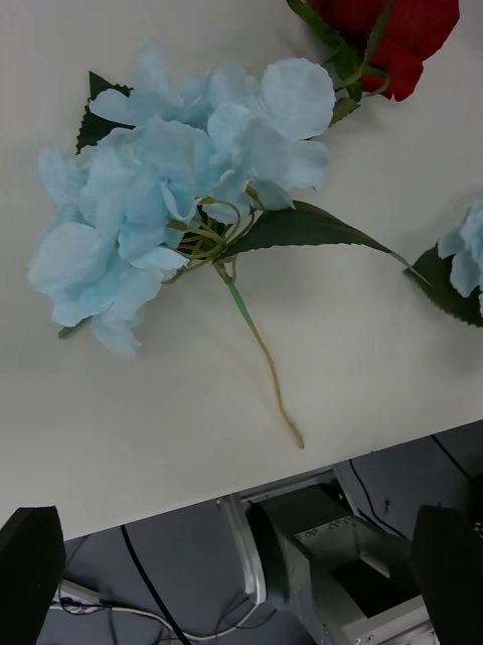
Tell me the distance between the camera and pixel (175, 639). The depth is 1597 millimetres.
Checking: how far is pixel (267, 395) from my camera right now? Maybe 336 millimetres.
What is the direct line distance between pixel (404, 112) and pixel (267, 395)? Best guess: 242 millimetres.
Which lies at the greater depth: pixel (275, 370) or pixel (413, 361)? Pixel (413, 361), I'd say.
From this vantage point, how far off is pixel (277, 303)? Looks like 308 millimetres.
From where this photo was taken, how far away is pixel (148, 460)? Depth: 319 millimetres.
